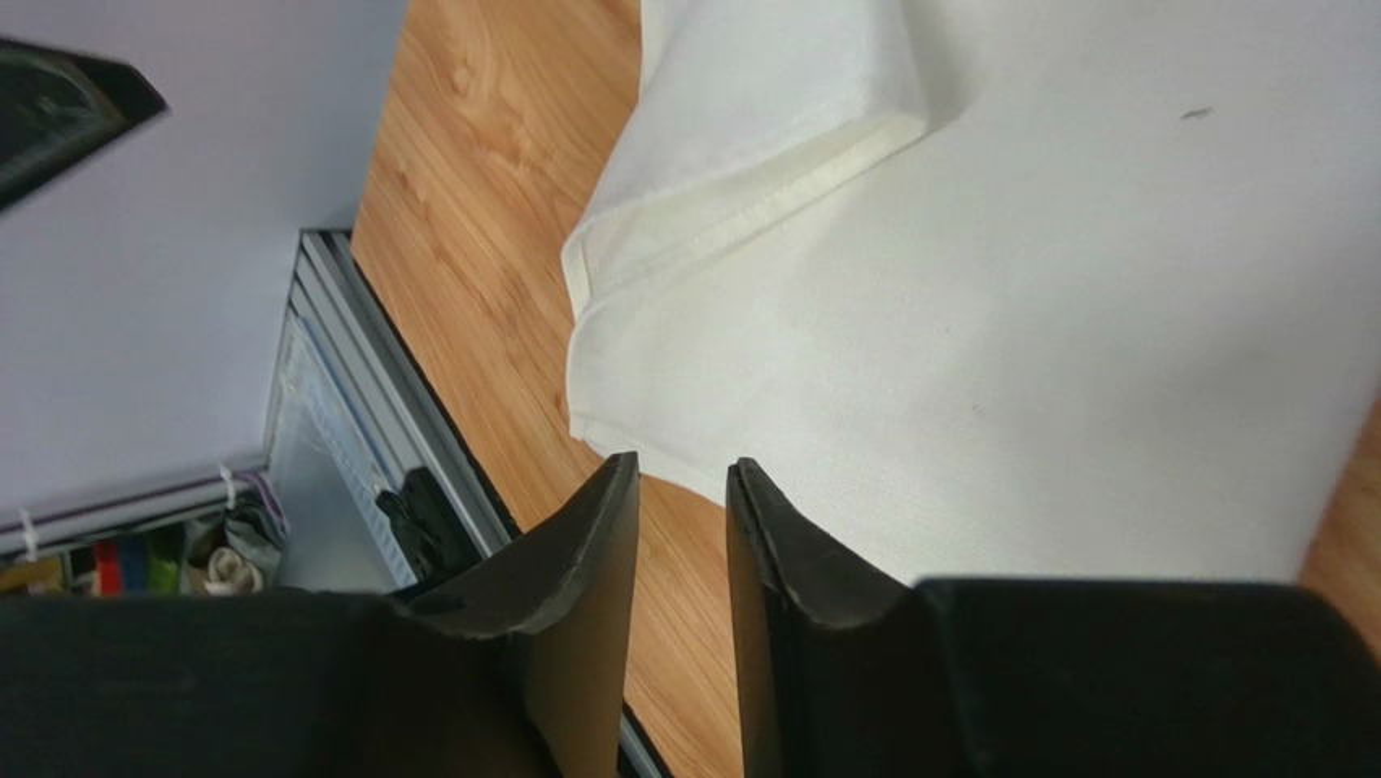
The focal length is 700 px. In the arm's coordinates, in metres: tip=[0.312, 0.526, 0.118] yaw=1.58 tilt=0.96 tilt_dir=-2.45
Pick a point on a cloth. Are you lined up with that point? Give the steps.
Cloth: pixel (971, 258)
Where the gripper would land if lowered vertically: (891, 395)
Offset right in the image ≈ 0.022 m
Offset up in the image ≈ 0.043 m
Image right, in the arm's axes = (cos(yaw), sin(yaw)) = (cos(1.58), sin(1.58)) = (-0.009, 1.000)
Image up, in the arm's axes = (-sin(yaw), cos(yaw)) = (-1.000, -0.009)
Move = offset right * image right + offset up * image up = 0.022 * (-0.009, 1.000) + 0.043 * (-1.000, -0.009) = (-0.043, 0.022) m
Goal = tip + move = (0.312, 0.526) + (-0.043, 0.022) = (0.269, 0.548) m
Length of the move = sqrt((-0.043)^2 + 0.022^2) = 0.048 m
Lined up (within 0.02 m)? 0.048 >= 0.02, so no
